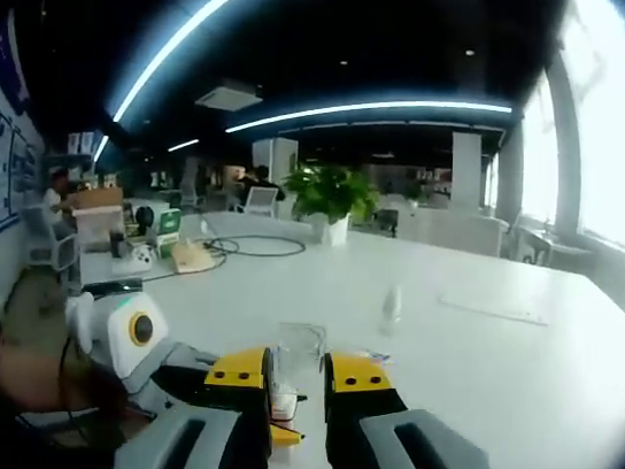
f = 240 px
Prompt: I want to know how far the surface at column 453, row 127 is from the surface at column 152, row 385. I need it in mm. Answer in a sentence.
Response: From the surface at column 453, row 127 to the surface at column 152, row 385 it is 5289 mm.

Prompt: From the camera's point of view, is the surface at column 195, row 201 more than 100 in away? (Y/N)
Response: Y

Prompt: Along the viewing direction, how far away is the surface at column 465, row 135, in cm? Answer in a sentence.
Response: Seen from the camera, the surface at column 465, row 135 lies at a depth of 388.5 cm.

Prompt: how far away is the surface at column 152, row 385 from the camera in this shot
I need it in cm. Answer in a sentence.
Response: The surface at column 152, row 385 has a depth from the camera of 13.5 cm.

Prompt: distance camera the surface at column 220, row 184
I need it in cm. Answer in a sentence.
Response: In camera coordinates, the surface at column 220, row 184 has a depth of 510.8 cm.

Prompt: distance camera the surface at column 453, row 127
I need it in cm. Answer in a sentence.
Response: The surface at column 453, row 127 appears at a camera distance of 391.8 cm.

